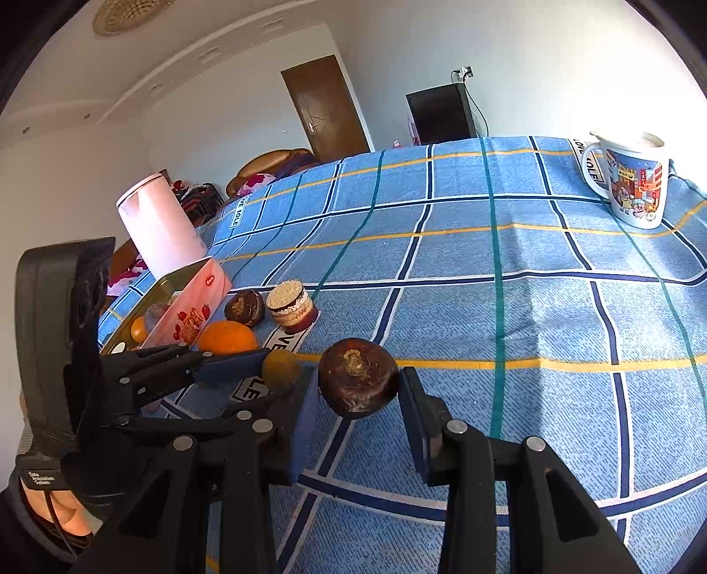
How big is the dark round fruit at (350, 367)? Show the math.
Actual span ≈ 3.6 cm
Edges: (334, 343), (380, 409)
Span in the image = √((380 - 334)² + (409 - 343)²) = 80 px
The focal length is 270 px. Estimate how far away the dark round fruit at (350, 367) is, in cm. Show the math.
Distance = focal length · actual span / span in the image = 270 · 3.6 / 80 = 12.2 cm
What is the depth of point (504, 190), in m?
0.271
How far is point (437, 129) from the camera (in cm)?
149.0
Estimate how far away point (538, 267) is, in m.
0.170
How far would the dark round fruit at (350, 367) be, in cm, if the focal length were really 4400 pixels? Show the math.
Distance = focal length · actual span / span in the image = 4400 · 3.6 / 80 = 198.0 cm
